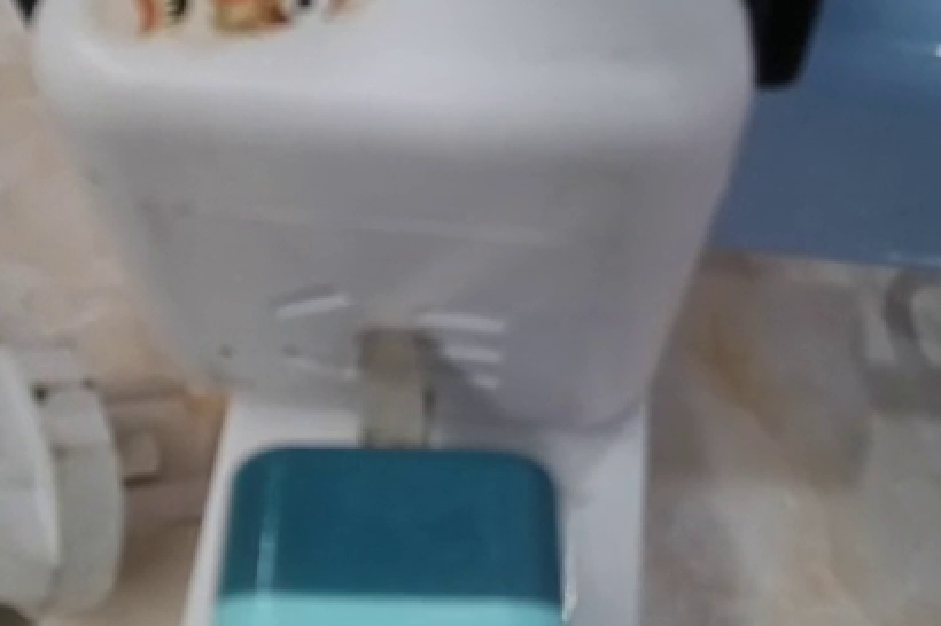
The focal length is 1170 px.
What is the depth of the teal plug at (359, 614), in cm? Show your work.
True span ~ 2.5 cm
Opposite edges: (216, 614), (561, 614)
Span in the image = 561 - 216 = 345 px
Depth = focal length * true span / span in the image = 1170 * 2.5 / 345 = 8.5 cm
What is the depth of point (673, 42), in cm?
8.1
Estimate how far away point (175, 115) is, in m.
0.08
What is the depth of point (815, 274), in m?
0.17
